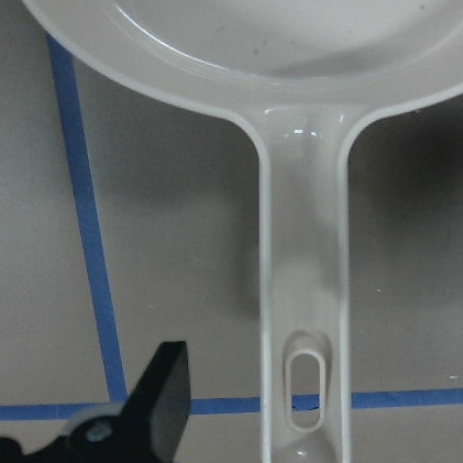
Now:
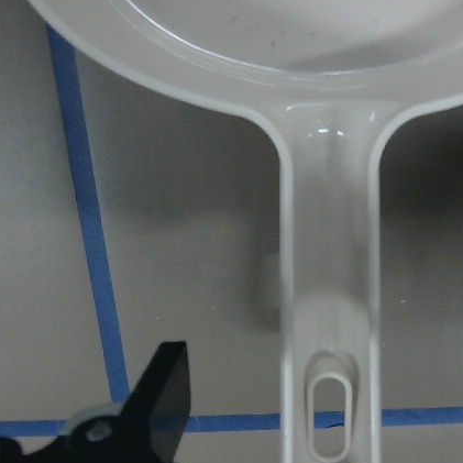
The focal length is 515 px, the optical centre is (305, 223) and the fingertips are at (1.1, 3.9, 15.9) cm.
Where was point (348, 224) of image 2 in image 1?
[322, 216]
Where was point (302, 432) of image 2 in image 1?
[281, 404]
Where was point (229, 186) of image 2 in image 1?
[215, 182]
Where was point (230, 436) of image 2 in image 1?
[218, 418]
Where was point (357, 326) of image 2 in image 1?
[329, 307]
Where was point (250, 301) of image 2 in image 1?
[236, 292]
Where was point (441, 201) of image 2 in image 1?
[412, 197]
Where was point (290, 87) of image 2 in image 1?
[270, 92]
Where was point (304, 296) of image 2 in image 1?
[281, 279]
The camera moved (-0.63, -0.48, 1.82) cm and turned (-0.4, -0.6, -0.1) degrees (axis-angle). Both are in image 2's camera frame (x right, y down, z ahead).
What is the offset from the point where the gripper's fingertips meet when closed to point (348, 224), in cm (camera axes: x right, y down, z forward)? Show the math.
Same point in image 1: (322, 216)
Lens distortion: small
Corrected for the turn = (322, 216) rotated by (0.4, 0.6, 0.1) degrees = (327, 212)
Shift in x = 327 − 348 = -21 px
Pixels from centre = 327 − 305 = 22 px
Depth = (focal length × move right − pixels from centre × move ahead) ÷ shift = (515 × (-0.63) − 22 × 1.82) ÷ (-21) = (-324.45 − 40.04) ÷ (-21) = -364.49 ÷ (-21) = 17.4 cm
Right of the camera = (x − centre x) × depth ÷ focal length = (348 − 305) × 17.4 ÷ 515 = 1.5 cm
Down from the camera = (y − centre y) × depth ÷ focal length = (224 − 223) × 17.4 ÷ 515 = 0.0 cm
Offset = (right, down, depth) − fingertips = (1.5, 0.0, 17.4) − (1.1, 3.9, 15.9) = (0.4, -3.9, 1.5) cm
Between the fingers? no
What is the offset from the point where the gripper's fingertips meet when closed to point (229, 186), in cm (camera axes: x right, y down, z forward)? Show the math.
Same point in image 1: (215, 182)
Lens distortion: small
Corrected for the turn = (215, 182) rotated by (0.4, 0.6, 0.1) degrees = (221, 178)
Shift in x = 221 − 229 = -8 px, too small to triangulate
Estimated depth ≈ 22.7 cm
Right of the camera = (x − centre x) × depth ÷ focal length = (229 − 305) × 22.7 ÷ 515 = -3.3 cm
Down from the camera = (y − centre y) × depth ÷ focal length = (186 − 223) × 22.7 ÷ 515 = -1.6 cm
Offset = (right, down, depth) − fingertips = (-3.3, -1.6, 22.7) − (1.1, 3.9, 15.9) = (-4.4, -5.5, 6.8) cm
Between the fingers? no
